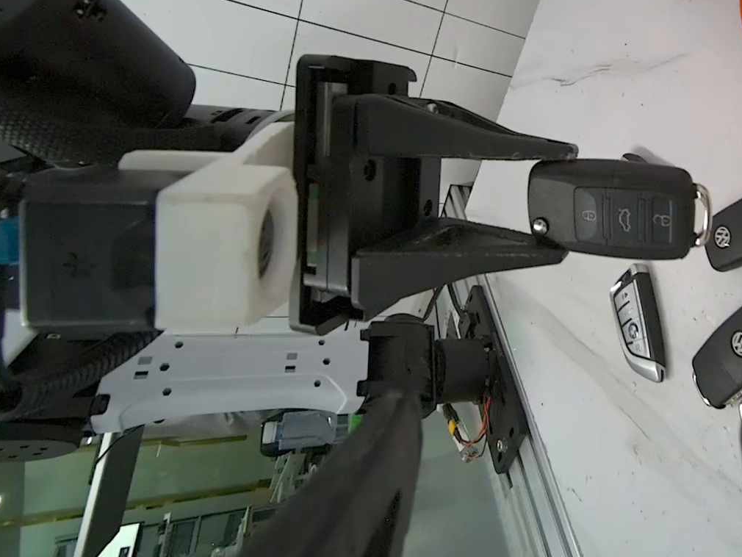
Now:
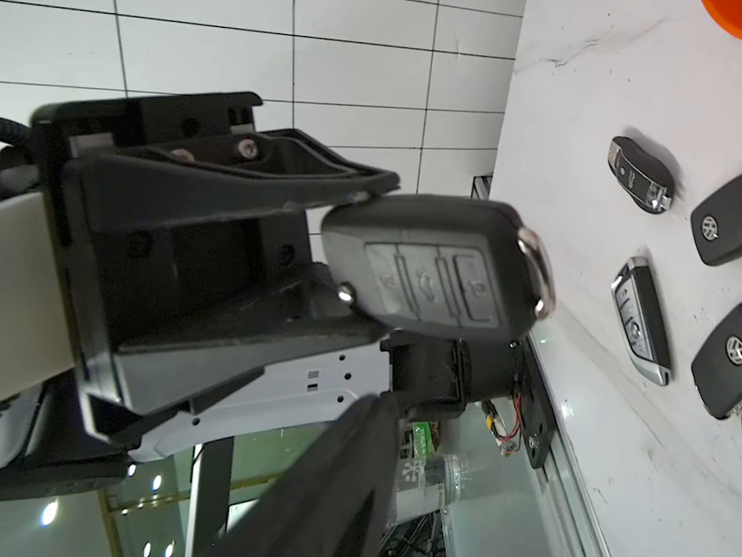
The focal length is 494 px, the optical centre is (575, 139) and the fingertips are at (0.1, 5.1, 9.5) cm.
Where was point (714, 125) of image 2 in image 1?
[727, 149]
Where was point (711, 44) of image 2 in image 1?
[729, 81]
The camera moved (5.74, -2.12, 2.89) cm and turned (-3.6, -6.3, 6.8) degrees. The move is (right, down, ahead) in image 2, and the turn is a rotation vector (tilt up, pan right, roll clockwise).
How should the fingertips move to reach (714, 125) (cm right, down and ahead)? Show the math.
Match in image 1: (727, 149)
Lens distortion: small
With the camera's turn undone = (727, 149) rotated by (3.6, 6.3, -6.8) degrees = (787, 96)
Parallax in x = 787 − 714 = 73 px
Pixels from centre = 787 − 575 = 212 px
Depth = (focal length × move right − pixels from centre × move ahead) ÷ parallax = (494 × 5.74 − 212 × 2.89) ÷ 73 = (2835.56 − 612.68) ÷ 73 = 2222.88 ÷ 73 = 30.5 cm
Right of the camera = (x − centre x) × depth ÷ focal length = (714 − 575) × 30.5 ÷ 494 = 8.6 cm
Down from the camera = (y − centre y) × depth ÷ focal length = (125 − 139) × 30.5 ÷ 494 = -0.9 cm
From the fingertips = (right, down, depth) − fingertips = (8.6, -0.9, 30.5) − (0.1, 5.1, 9.5) = (8.5, -6.0, 21.0) cm
Between the fingers? no
